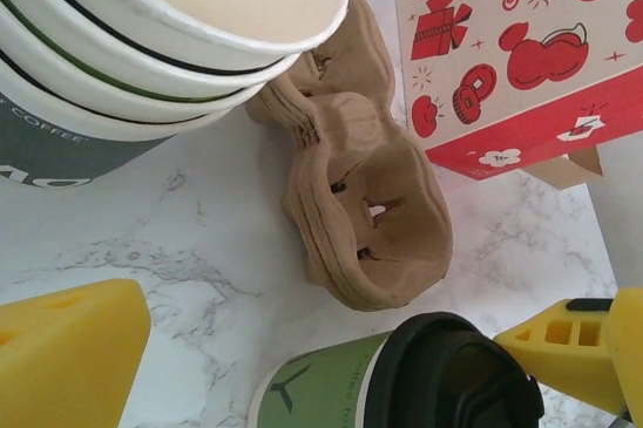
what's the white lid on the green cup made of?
the lid is black, not white; material unclear

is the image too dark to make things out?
no, it's lit well enough

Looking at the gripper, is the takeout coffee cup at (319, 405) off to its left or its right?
left

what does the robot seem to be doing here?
handling a lidded paper cup

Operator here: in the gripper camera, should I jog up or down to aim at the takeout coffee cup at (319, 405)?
down

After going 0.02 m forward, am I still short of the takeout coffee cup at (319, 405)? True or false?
true

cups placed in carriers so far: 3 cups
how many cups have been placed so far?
3 cups have been placed so far.

